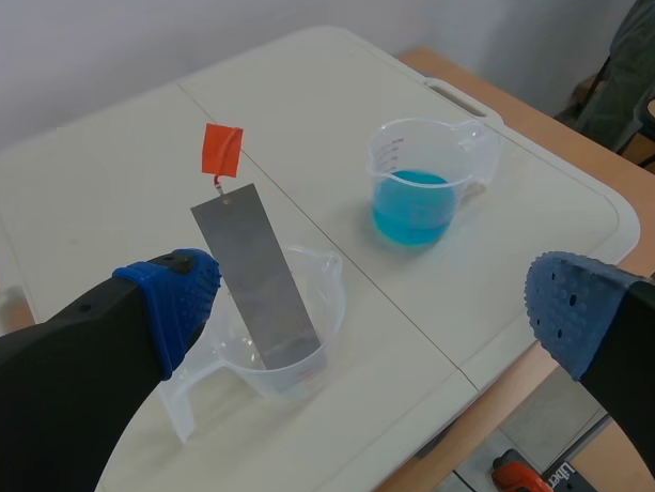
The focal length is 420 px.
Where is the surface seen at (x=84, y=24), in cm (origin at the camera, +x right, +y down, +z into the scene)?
(-33.9, -31.1, 59.4)

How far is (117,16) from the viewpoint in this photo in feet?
2.006

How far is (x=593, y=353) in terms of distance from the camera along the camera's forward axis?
0.283ft

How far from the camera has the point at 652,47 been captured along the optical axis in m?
0.950

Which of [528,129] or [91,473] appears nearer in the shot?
[91,473]

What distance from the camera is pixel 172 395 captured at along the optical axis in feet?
0.864

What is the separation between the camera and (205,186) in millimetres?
454

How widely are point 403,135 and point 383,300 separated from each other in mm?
152

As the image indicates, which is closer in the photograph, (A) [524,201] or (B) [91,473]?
(B) [91,473]

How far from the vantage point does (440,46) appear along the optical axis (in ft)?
3.585

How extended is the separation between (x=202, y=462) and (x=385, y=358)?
152mm

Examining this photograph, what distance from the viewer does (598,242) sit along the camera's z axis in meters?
0.388

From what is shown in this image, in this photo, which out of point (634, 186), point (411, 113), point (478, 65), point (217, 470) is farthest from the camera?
point (478, 65)

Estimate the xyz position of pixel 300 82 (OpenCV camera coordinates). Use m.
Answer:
(-0.035, -0.217, 0.564)

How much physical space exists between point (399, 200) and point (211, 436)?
0.231 m

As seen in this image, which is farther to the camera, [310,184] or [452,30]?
[452,30]

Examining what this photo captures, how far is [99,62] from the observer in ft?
2.084

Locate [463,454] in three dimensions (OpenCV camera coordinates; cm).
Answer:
(15.7, 24.0, 47.4)

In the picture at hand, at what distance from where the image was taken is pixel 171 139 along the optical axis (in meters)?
0.502

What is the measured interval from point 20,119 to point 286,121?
16.21 inches

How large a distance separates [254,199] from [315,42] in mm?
442

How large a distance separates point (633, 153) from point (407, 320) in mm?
877

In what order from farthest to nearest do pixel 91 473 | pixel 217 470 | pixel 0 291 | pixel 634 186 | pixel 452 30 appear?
pixel 452 30 → pixel 634 186 → pixel 0 291 → pixel 217 470 → pixel 91 473
